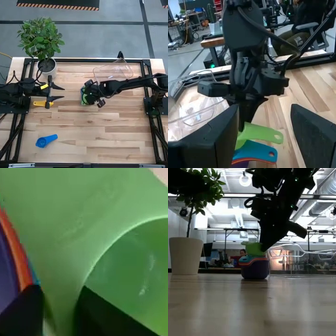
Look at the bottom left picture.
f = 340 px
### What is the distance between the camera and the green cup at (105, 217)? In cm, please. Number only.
9.7

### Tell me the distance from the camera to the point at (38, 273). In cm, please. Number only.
9.4

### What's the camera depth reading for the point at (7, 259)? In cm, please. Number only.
12.7

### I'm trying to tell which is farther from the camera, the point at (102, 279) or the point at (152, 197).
point at (102, 279)

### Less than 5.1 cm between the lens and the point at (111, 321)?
no

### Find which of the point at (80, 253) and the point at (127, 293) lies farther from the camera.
point at (127, 293)

